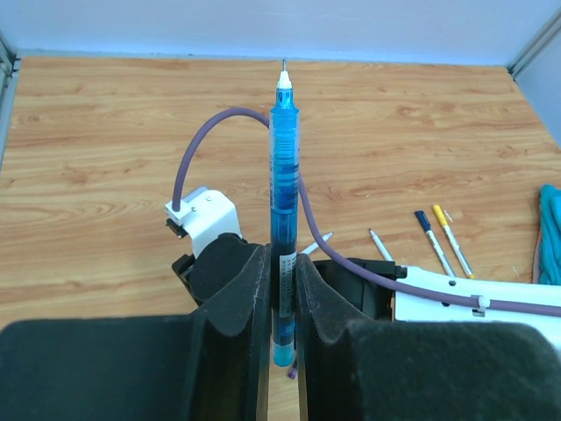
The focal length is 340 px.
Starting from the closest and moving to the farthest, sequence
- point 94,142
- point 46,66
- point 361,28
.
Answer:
point 94,142, point 46,66, point 361,28

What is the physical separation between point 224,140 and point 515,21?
2.478ft

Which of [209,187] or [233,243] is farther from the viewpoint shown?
[209,187]

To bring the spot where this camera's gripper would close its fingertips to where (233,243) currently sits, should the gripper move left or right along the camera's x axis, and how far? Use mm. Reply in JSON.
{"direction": "left", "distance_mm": 42}

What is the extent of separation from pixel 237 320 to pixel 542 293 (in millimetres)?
258

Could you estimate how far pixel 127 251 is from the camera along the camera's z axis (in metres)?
0.489

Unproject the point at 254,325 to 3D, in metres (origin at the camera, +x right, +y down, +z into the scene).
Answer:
(-0.007, 0.026, 0.081)

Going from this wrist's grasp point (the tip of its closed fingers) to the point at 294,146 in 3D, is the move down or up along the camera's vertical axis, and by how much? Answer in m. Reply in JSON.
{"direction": "up", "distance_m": 0.039}

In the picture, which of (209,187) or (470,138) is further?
(470,138)

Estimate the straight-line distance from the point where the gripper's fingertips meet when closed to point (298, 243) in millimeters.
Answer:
398

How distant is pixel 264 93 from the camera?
0.689 meters

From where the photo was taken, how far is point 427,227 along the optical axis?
596 millimetres

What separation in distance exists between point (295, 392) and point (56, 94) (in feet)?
2.054

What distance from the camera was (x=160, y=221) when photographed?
520 millimetres

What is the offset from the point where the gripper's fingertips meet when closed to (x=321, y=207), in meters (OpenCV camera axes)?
(0.061, -0.029, 0.437)

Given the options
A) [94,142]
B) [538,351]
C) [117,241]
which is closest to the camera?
[538,351]

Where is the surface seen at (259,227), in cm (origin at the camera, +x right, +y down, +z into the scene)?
(-4.1, 2.2, 54.6)

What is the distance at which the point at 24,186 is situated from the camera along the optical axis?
0.505 m

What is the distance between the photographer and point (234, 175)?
583 millimetres

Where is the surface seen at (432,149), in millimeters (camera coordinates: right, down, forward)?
(302, -132, 702)

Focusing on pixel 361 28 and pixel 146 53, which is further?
pixel 361 28

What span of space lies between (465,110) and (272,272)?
0.821m

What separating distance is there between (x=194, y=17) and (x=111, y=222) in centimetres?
42.1

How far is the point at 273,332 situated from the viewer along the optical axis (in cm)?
13.7

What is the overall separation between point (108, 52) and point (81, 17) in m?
0.069

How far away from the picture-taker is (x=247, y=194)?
571 mm

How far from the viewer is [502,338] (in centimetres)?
3.3
